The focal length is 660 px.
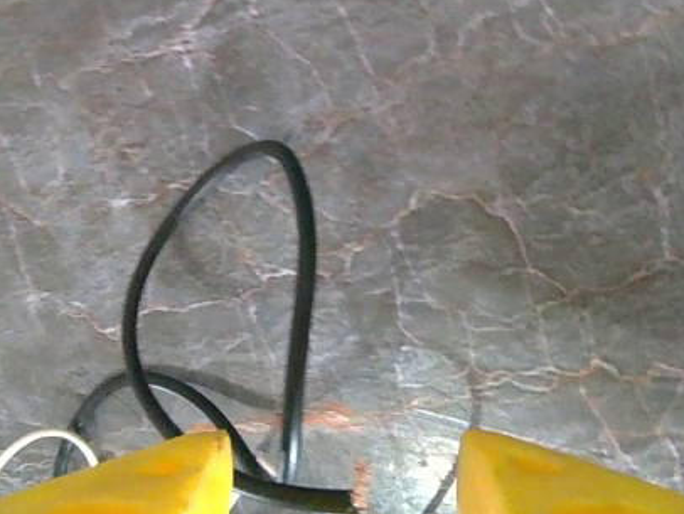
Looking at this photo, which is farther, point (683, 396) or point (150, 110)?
point (150, 110)

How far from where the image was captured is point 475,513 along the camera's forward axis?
3.37 inches

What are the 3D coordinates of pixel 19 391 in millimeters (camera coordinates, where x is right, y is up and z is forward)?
(-85, -35, 176)

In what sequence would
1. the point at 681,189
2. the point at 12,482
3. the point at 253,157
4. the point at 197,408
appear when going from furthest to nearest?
the point at 12,482 > the point at 197,408 > the point at 253,157 > the point at 681,189

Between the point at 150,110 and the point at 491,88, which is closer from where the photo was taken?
the point at 491,88

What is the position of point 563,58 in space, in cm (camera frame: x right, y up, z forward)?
(3.8, 3.4, 11.0)

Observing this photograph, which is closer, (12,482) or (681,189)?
(681,189)

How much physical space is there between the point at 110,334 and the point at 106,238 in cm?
2.4

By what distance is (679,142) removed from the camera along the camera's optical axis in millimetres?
106

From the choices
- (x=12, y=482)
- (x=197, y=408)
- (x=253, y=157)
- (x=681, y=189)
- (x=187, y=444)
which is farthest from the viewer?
(x=12, y=482)

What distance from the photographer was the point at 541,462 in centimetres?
8.1

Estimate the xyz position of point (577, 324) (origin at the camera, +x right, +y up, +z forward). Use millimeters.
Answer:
(42, -12, 119)

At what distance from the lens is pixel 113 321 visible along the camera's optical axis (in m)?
0.16

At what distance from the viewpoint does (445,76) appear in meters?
0.12

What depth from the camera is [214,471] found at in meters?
0.08

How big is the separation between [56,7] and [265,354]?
0.09 m

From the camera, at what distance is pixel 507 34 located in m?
0.11

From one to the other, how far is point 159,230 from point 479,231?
2.78 inches

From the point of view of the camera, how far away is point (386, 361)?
5.29 inches

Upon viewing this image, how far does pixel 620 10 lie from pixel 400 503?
0.339 feet

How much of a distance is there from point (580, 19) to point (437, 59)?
0.99 inches

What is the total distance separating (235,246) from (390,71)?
0.164 feet

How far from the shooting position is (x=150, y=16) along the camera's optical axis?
0.14 m
